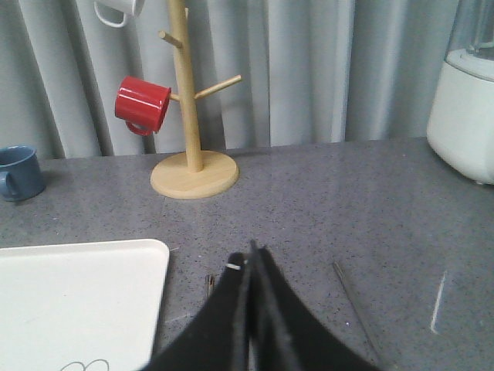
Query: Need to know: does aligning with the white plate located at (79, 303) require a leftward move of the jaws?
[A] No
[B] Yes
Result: B
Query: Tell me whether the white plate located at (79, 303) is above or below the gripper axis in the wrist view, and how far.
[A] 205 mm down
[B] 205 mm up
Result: A
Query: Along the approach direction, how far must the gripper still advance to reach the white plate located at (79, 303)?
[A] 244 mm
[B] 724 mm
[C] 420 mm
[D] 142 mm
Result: A
